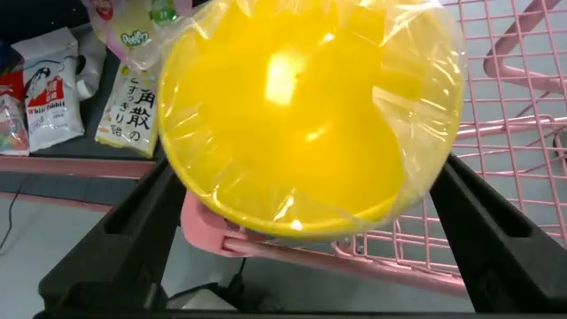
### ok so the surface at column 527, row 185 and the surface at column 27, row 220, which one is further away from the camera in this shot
The surface at column 27, row 220

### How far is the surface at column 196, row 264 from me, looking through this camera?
37.1 inches

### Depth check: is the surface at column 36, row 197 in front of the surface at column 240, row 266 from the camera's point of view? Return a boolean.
False

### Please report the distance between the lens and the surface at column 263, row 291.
34.7 inches

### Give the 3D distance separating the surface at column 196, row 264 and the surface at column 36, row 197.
28.6 inches

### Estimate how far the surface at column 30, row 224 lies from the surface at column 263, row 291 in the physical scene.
40.1 inches

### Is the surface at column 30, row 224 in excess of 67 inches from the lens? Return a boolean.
False

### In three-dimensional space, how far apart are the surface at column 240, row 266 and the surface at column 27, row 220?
38.0 inches

